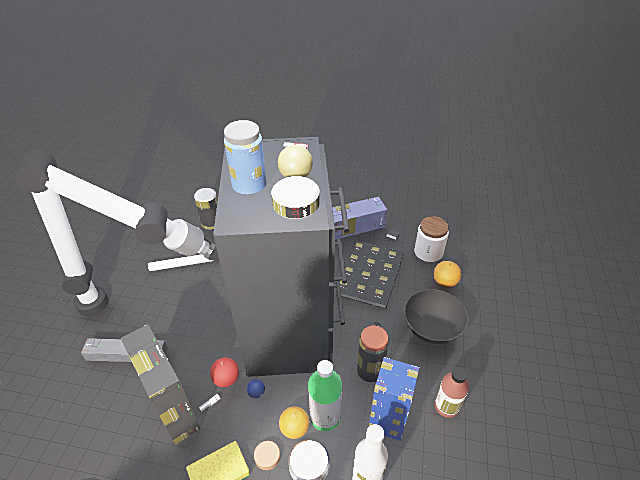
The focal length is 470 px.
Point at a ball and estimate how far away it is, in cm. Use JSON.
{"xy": [295, 161], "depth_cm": 86.4}
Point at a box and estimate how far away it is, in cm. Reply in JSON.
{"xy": [161, 383], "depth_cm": 89.5}
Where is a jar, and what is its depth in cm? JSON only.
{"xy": [371, 352], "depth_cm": 103.8}
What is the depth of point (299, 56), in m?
2.399
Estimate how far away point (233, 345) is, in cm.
120.6
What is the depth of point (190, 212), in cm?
156.7
